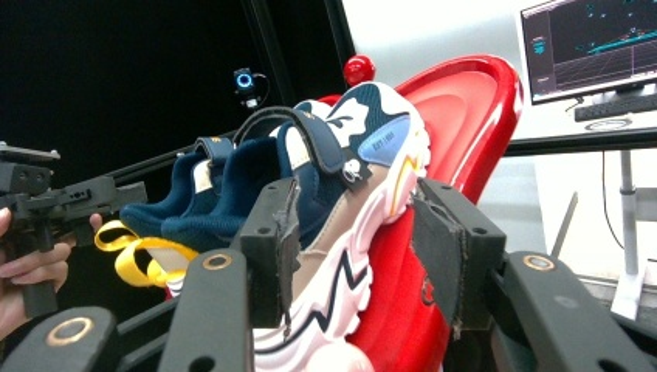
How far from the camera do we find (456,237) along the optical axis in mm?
74

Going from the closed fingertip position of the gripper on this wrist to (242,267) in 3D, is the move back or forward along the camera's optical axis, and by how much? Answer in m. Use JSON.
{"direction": "back", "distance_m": 0.047}

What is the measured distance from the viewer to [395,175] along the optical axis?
0.215m

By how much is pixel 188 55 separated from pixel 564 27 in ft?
4.474

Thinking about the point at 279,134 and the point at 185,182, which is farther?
the point at 185,182

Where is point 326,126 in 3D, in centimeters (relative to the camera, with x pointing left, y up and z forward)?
(0.1, 3.4, 19.3)

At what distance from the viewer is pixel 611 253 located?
1524mm

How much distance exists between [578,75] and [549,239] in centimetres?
74.1

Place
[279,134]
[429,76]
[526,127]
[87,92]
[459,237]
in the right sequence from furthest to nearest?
1. [526,127]
2. [87,92]
3. [429,76]
4. [279,134]
5. [459,237]

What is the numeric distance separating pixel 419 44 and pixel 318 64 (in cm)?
46.4

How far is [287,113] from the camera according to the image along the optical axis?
0.188 metres

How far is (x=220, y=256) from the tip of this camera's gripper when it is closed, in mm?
54

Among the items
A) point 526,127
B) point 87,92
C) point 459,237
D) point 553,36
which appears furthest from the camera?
point 526,127

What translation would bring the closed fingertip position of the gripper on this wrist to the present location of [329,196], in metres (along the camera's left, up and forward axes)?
(0.008, 0.001, 0.066)

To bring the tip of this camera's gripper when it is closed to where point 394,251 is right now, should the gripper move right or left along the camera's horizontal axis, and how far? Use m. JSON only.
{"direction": "right", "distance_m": 0.032}

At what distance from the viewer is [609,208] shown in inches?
59.96

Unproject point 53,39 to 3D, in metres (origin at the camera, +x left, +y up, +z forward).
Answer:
(0.779, 0.414, 0.950)

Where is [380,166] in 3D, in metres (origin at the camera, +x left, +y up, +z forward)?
(-0.033, 0.012, 0.210)

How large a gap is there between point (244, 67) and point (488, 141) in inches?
53.21

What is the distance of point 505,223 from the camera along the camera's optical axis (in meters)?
1.589

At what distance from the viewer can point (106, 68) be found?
1.047 metres

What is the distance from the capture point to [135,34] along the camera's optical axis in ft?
3.618

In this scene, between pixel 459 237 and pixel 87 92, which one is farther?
pixel 87 92

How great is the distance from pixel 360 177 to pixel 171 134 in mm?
1163

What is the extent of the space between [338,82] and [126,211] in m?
1.255

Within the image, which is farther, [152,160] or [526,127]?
[526,127]

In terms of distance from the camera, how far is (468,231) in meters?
0.072
